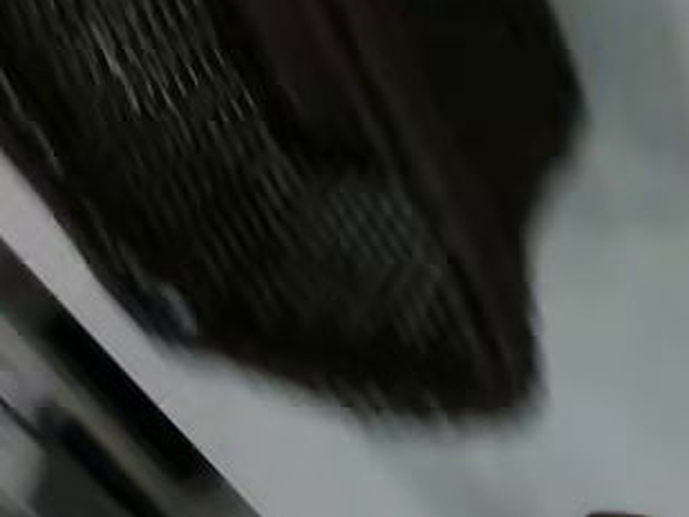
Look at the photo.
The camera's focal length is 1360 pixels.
[INFO] more remote of the spot at pixel (661,457) and the spot at pixel (636,151): the spot at pixel (661,457)
[INFO] camera depth of the spot at pixel (658,133): 0.397 meters
[INFO] the spot at pixel (640,173) observed depth: 0.414 meters
[INFO] closer to camera (the spot at pixel (674,21) vs the spot at pixel (661,298)): the spot at pixel (674,21)
[INFO] camera-to-spot at pixel (567,184) distance: 0.444 meters
[INFO] Distance (the spot at pixel (661,457), the spot at pixel (567,184)): 0.126 meters
